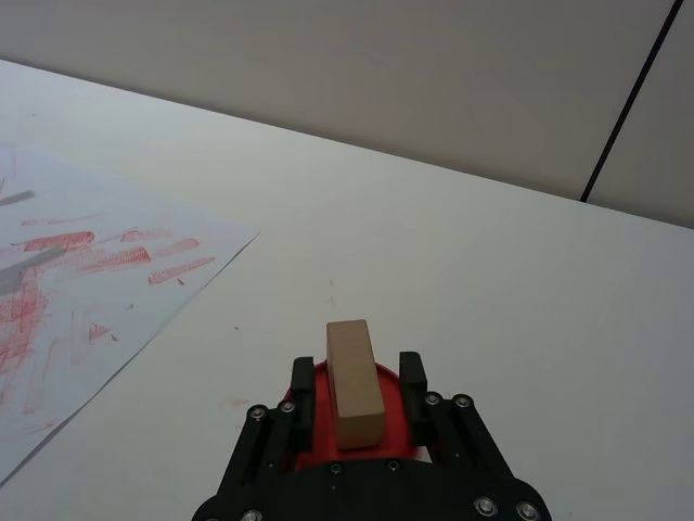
I'm trying to tell which is farther from the camera, the spot at pixel 618,330 or the spot at pixel 158,83. The spot at pixel 158,83.
Tell me how far it is between the stamp at 355,382 and the spot at pixel 385,471. Answer in millimeters. No need to be exact. Say it as you would aloud. Fifty-one millimetres.
Where along the depth axis is the spot at pixel 137,198, counting from the camera? Answer in millimeters. No need to be exact. Say it as you would aloud. Three hundred twenty-seven millimetres.
Can you tell me which is farther away, the spot at pixel 389,168 or the stamp at 355,382? The spot at pixel 389,168.
Find which of the spot at pixel 385,471 and the spot at pixel 65,477 lies farther from the camera. The spot at pixel 65,477.
What depth does the camera see the spot at pixel 640,386 at? Answer in millimeters. No need to be exact. Say it as you would aloud. Two hundred twenty-six millimetres.
